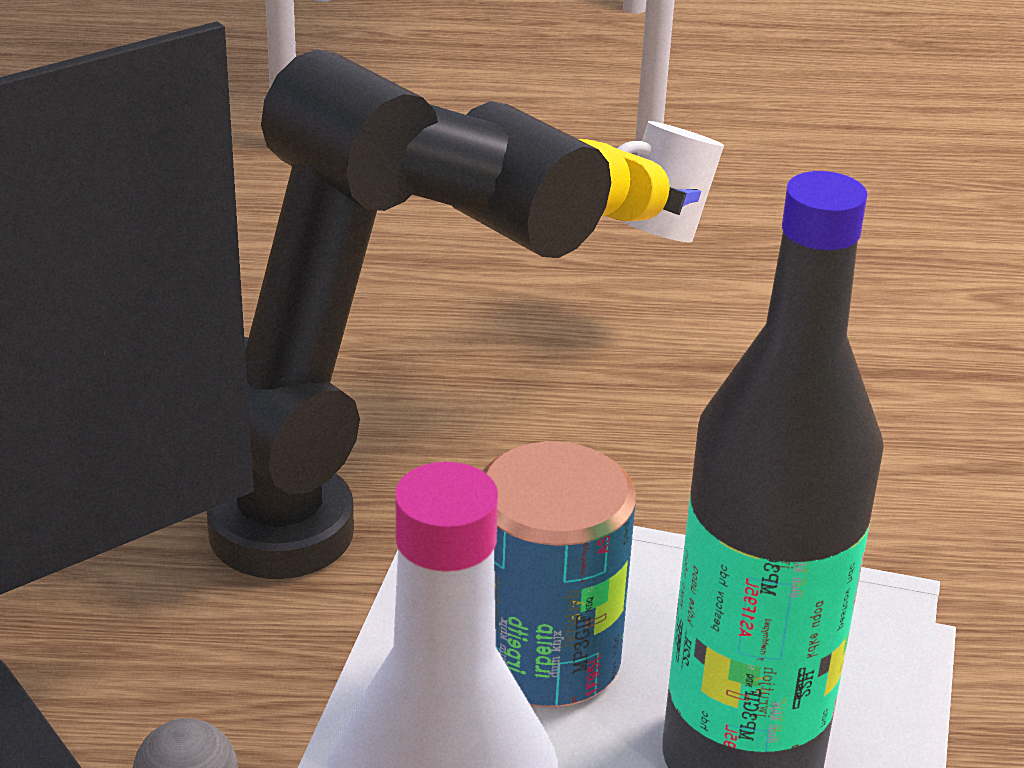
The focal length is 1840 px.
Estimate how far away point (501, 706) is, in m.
0.573
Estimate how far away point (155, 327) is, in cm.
114.2
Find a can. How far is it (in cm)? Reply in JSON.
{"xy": [561, 568], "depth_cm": 83.0}
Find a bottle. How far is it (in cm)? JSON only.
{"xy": [778, 512], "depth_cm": 73.5}
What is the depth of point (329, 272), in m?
1.288
